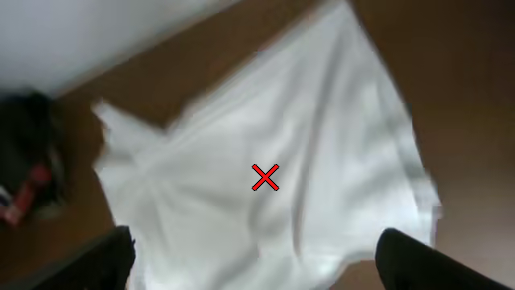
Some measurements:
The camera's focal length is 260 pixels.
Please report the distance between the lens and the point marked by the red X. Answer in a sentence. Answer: I'd say 46 centimeters.
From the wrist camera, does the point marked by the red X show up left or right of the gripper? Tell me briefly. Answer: Right.
